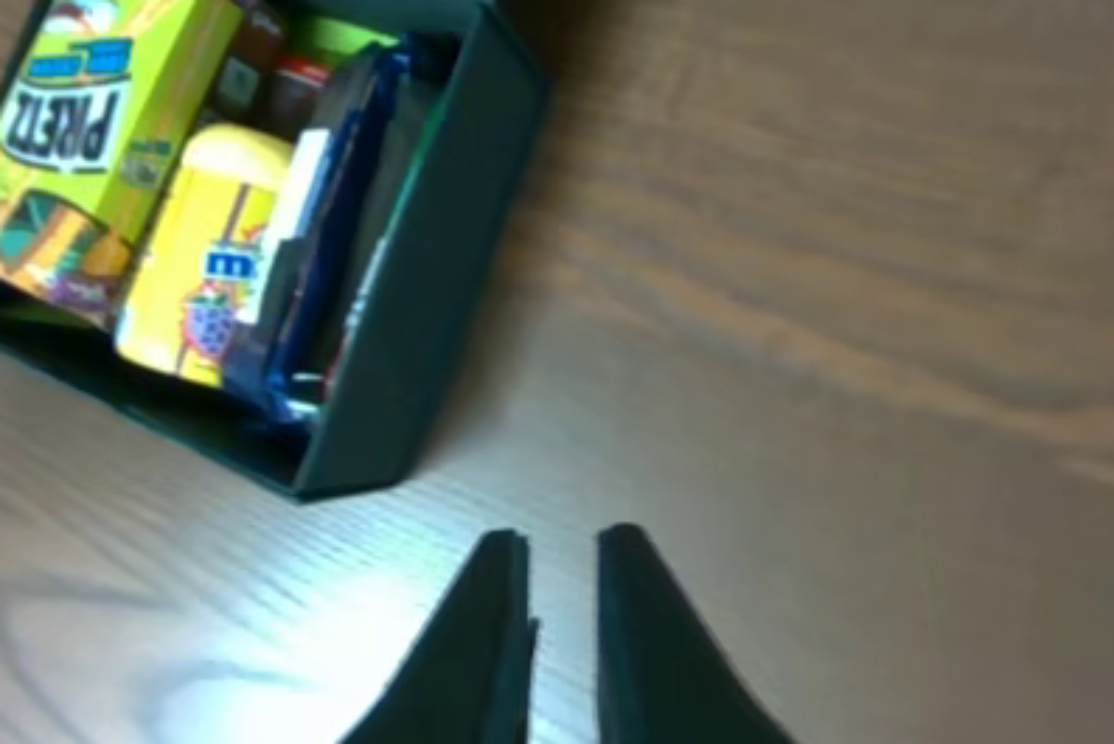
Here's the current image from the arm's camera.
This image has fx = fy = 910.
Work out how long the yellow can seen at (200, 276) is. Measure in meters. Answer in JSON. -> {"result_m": 0.091}
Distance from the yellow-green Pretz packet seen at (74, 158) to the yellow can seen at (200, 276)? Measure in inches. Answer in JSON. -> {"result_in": 2.9}
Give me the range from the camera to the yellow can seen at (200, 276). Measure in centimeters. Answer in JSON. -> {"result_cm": 32.0}
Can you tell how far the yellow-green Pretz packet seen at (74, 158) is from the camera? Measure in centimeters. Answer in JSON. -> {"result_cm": 34.0}
